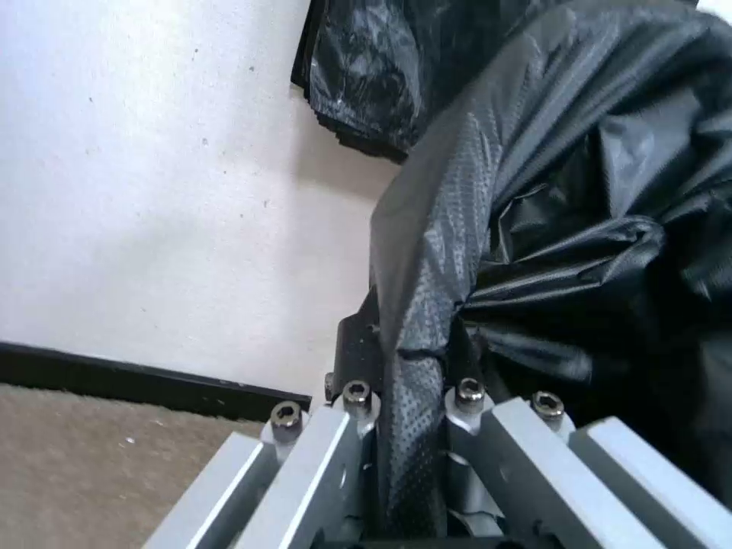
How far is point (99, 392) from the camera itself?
0.507 metres

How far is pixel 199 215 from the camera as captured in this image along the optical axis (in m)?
0.437

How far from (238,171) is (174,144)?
0.225 ft

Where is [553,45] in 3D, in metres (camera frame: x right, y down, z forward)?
(0.072, -0.067, 0.140)

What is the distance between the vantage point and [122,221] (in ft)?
1.390

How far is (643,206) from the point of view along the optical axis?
0.531 ft

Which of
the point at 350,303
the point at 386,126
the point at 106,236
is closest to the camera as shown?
the point at 386,126

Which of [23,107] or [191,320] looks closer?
[23,107]

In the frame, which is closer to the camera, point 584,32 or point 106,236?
point 584,32

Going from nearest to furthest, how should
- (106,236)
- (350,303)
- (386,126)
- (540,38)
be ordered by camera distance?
(540,38), (386,126), (106,236), (350,303)

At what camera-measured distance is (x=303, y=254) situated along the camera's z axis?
1.589ft

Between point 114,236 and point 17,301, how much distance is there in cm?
14.0

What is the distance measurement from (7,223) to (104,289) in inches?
4.09

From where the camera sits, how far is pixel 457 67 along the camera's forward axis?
34.7 cm

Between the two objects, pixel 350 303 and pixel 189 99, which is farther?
pixel 350 303

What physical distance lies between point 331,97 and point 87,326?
15.67 inches

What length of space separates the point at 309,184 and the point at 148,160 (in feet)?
0.580

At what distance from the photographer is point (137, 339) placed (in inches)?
19.42

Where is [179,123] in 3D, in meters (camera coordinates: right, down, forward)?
(-0.198, -0.125, 0.391)

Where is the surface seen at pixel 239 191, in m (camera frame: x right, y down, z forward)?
(-0.149, -0.077, 0.435)

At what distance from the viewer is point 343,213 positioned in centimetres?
47.1

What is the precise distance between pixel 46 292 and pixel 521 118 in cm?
54.3

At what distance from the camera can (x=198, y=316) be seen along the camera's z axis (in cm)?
49.6
